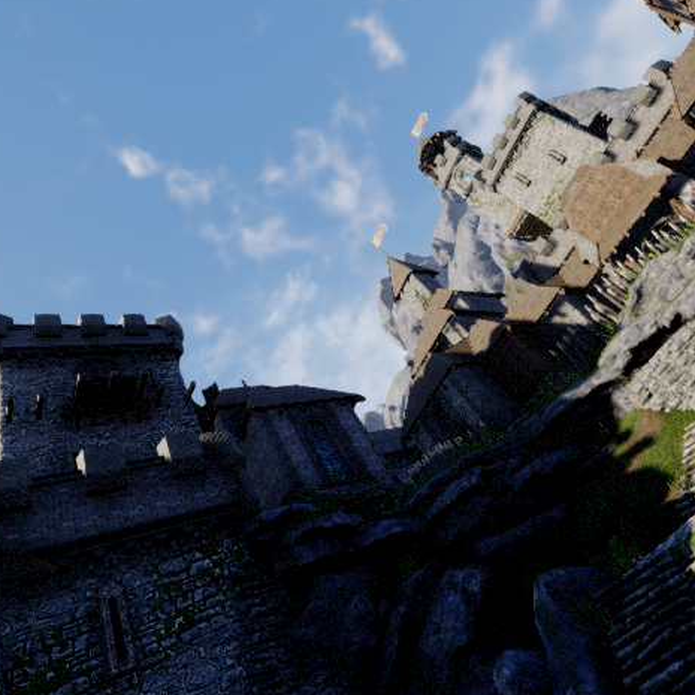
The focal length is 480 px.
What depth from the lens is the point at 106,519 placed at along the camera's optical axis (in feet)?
58.3

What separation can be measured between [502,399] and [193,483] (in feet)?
60.0

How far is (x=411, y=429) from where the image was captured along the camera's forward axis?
3252 cm

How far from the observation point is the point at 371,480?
24.4 m

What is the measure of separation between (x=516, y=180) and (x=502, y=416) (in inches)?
1444

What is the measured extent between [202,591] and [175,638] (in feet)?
5.30

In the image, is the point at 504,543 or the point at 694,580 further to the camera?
the point at 504,543

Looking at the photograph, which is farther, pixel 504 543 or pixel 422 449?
pixel 422 449

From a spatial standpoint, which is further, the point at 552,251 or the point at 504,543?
the point at 552,251

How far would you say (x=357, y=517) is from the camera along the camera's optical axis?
2055 centimetres

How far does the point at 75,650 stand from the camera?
15.1 meters

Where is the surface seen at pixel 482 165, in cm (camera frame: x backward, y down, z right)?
(-6076, -2440, 1796)

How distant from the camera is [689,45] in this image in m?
24.5

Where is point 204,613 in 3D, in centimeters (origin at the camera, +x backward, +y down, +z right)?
(-1714, 875, -474)

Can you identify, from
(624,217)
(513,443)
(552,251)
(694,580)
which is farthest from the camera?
(552,251)

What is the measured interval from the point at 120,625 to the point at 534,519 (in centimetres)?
1432

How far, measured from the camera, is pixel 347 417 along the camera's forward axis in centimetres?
2687

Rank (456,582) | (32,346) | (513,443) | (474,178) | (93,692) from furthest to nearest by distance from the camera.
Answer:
(474,178) > (32,346) > (513,443) > (456,582) > (93,692)

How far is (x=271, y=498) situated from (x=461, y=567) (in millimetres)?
9592

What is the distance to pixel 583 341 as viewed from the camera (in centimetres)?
2281

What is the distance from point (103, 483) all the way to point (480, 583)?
13773 millimetres

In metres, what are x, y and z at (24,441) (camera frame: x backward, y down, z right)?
(-25.20, 4.55, -16.17)

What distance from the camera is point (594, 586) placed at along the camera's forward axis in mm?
14404
